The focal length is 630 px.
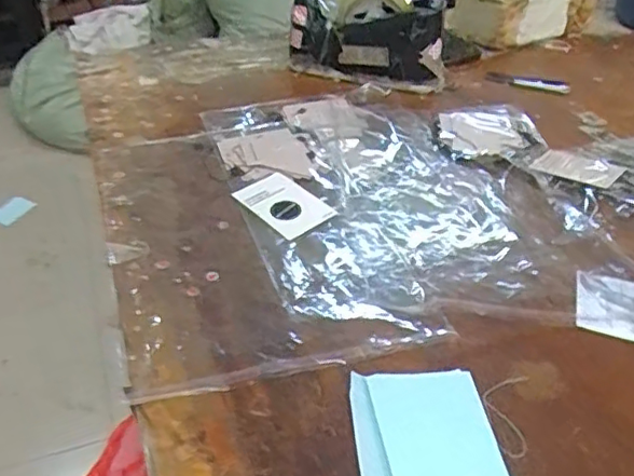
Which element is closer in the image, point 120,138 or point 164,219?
point 164,219

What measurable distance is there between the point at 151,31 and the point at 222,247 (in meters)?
1.698

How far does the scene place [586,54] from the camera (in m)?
0.914

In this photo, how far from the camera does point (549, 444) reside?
0.422 m

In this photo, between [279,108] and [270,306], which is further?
[279,108]

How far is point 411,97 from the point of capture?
80.1 cm

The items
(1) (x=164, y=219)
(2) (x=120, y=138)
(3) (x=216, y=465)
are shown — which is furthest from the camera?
(2) (x=120, y=138)

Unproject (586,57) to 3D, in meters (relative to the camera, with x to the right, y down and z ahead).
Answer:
(0.384, -0.258, 0.908)

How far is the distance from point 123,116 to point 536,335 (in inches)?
20.17

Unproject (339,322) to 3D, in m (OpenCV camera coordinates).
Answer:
(0.017, 0.066, 0.503)

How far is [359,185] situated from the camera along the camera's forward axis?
63.3 centimetres

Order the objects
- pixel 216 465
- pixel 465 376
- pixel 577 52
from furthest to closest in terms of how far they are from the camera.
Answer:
pixel 577 52
pixel 465 376
pixel 216 465

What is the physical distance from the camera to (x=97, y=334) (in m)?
1.473

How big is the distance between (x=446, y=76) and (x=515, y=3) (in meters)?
0.149

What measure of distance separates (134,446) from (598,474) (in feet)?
1.967

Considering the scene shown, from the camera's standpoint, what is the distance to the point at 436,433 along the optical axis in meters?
0.420

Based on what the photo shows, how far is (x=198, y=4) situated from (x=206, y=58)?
1225 mm

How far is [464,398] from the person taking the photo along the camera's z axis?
44.1 cm

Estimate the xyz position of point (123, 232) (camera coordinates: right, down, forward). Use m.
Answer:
(-0.179, -0.005, 0.574)

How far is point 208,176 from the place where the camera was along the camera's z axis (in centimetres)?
64.9

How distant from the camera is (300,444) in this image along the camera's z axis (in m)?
0.409

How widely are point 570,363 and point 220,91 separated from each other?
531 millimetres

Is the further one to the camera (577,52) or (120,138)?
(577,52)
